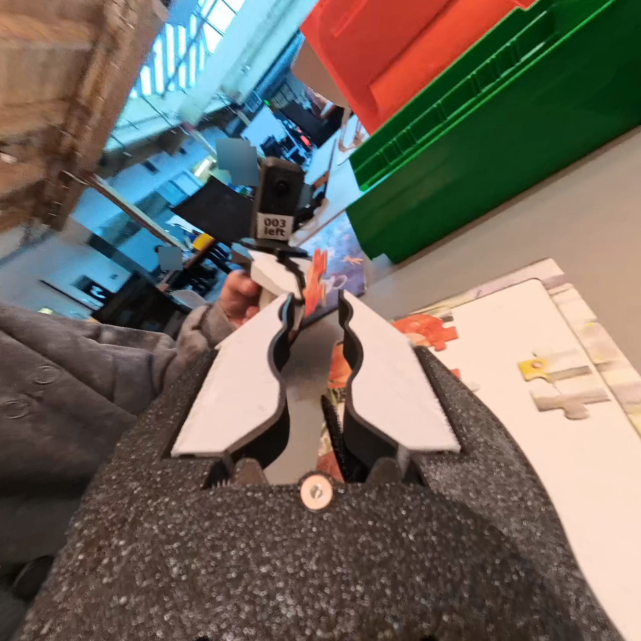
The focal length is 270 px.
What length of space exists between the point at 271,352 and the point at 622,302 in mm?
212

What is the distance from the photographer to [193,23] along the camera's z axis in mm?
4616

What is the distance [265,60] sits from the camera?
195.62 inches

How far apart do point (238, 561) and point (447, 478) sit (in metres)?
0.04

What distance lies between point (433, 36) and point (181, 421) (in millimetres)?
589

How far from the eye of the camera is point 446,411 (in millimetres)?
72

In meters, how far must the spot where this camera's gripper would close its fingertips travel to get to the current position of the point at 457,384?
0.09

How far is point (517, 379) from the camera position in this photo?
0.574 feet

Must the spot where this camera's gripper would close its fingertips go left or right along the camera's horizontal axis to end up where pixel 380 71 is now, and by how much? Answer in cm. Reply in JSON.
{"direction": "right", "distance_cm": 9.9}

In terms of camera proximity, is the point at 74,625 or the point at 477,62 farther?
the point at 477,62

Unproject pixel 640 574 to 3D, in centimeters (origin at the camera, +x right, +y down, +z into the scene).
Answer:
(12.5, 9.9, 10.5)

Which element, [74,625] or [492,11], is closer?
[74,625]

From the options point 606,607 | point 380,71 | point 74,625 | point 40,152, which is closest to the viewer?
point 74,625

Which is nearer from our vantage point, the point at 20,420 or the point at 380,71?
the point at 20,420

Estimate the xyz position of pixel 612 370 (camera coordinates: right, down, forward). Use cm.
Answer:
(15.9, 2.7, 14.6)

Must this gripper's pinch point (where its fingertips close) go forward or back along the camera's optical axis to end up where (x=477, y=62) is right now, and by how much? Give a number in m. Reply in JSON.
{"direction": "forward", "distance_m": 0.196}

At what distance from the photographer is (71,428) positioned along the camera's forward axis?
1.018 feet

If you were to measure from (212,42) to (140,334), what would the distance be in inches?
271.51

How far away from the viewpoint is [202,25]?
184.70 inches

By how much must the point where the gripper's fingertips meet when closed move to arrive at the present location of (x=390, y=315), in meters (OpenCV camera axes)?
(0.077, 0.010, 0.142)

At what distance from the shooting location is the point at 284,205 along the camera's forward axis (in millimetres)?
290

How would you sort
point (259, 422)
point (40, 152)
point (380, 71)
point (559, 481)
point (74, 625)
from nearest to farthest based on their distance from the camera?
point (74, 625) → point (259, 422) → point (559, 481) → point (380, 71) → point (40, 152)

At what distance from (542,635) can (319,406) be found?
0.824 feet

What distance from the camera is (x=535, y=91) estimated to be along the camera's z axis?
0.21 m

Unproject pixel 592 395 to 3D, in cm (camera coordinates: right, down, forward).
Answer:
(14.7, 4.1, 14.6)

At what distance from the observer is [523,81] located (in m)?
0.21

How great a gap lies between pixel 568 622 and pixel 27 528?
43.7cm
